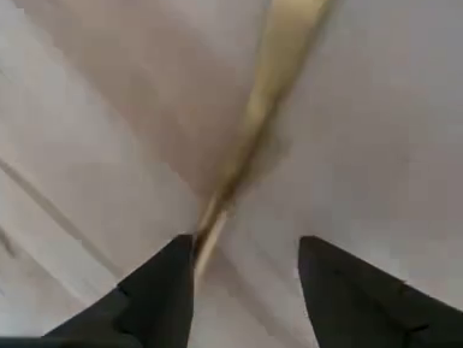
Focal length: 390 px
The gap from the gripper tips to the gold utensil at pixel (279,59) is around 5.2 cm.
